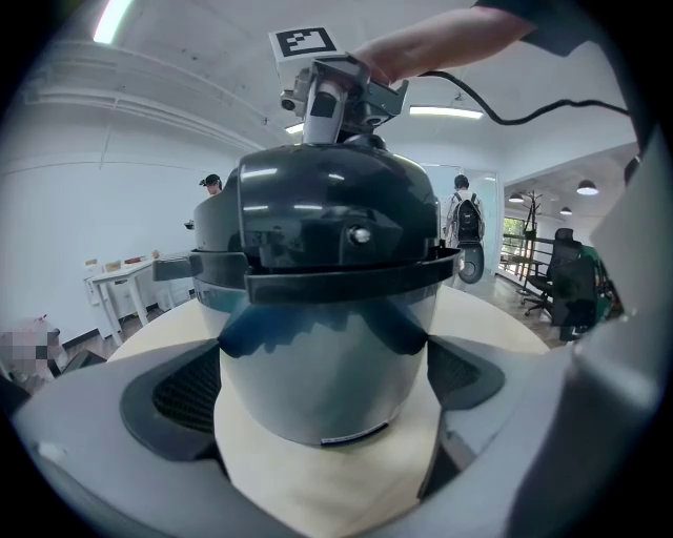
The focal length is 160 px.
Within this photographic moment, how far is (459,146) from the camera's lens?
2.405m

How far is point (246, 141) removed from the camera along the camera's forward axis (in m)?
2.269

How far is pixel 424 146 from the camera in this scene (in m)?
2.670

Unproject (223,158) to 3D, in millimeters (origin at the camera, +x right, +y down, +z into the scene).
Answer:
(-2152, -2136, 2362)

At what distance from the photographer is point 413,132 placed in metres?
2.628

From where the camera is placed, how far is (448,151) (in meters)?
2.532

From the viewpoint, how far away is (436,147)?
8.488 ft

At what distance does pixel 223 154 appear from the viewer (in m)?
2.344

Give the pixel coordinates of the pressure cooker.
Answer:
[326,336]

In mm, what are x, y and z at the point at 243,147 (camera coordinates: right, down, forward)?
(-1774, -2357, 2430)

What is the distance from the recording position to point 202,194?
84.10 inches
